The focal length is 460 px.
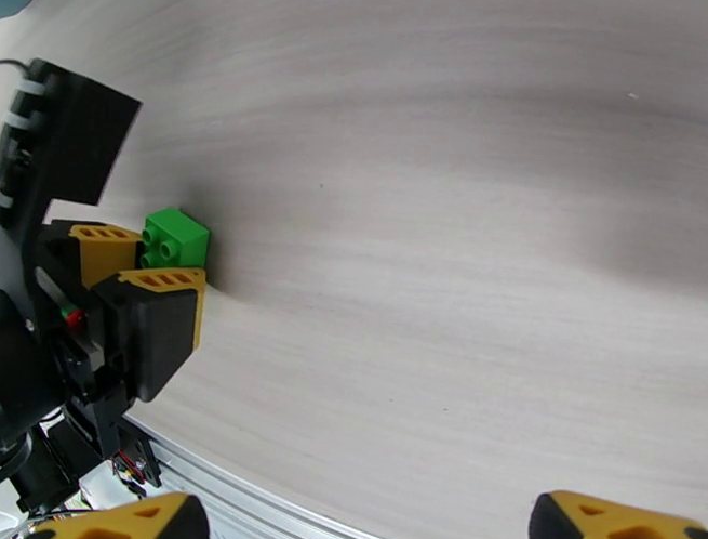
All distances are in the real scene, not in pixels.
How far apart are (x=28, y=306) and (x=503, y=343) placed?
180mm

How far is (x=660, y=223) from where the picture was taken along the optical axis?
0.393 ft

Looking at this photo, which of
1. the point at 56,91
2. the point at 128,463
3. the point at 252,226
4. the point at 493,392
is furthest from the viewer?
the point at 128,463

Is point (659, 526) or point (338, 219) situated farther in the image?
point (338, 219)

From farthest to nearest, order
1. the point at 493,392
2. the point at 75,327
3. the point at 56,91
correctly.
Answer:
the point at 493,392 → the point at 75,327 → the point at 56,91

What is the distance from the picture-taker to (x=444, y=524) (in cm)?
20.9

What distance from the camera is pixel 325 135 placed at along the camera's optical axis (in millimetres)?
173

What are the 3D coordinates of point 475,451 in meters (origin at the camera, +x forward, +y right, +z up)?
(0.184, 0.053, -0.080)

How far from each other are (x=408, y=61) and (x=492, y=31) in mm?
32

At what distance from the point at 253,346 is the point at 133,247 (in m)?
0.083

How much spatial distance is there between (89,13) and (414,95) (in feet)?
0.820

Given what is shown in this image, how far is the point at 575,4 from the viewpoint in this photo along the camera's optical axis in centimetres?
11.1

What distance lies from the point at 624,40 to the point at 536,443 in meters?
0.156

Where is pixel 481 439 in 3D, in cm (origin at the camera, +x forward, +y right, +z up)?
(18.1, 5.4, -7.2)

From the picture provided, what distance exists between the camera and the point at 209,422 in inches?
11.34

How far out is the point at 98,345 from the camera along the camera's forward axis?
0.152 m

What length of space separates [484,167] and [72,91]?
0.463 feet

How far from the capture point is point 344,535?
0.256 meters

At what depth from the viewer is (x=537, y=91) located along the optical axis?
128 mm

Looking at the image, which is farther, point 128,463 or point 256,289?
point 128,463

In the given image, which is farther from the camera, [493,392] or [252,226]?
[252,226]

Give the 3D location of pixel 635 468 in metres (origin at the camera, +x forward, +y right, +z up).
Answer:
(0.146, 0.115, -0.080)

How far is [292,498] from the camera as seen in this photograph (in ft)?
0.884
